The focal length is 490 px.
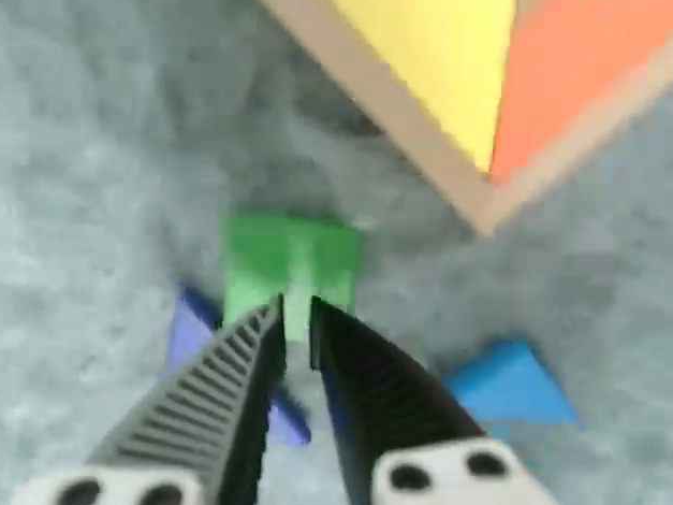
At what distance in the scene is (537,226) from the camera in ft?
0.452

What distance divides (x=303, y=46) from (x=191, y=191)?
1.86 inches

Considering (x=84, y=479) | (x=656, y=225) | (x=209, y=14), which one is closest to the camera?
(x=84, y=479)

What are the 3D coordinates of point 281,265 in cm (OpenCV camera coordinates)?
(-1.5, 0.4, 13.6)

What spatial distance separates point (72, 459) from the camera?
0.175 metres

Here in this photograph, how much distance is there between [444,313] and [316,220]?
0.052 meters

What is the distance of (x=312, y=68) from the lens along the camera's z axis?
0.114 m

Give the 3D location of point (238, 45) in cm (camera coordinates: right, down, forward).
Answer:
(-2.2, -4.7, 11.1)

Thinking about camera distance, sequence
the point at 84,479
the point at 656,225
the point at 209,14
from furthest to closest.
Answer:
the point at 656,225 → the point at 209,14 → the point at 84,479

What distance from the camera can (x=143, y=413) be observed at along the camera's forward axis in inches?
3.44

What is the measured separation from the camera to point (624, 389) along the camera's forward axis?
170 millimetres

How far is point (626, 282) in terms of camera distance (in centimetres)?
14.6

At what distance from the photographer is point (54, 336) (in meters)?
0.151

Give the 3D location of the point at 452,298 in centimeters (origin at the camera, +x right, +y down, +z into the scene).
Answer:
(3.5, 1.4, 15.0)

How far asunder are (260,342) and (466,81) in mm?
74

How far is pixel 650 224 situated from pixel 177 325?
137 millimetres

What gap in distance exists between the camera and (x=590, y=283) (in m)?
0.147

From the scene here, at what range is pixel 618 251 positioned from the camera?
141mm

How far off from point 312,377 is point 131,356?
60mm

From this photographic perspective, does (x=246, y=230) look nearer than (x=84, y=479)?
No

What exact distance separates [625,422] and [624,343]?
0.125 feet

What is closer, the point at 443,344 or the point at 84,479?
the point at 84,479
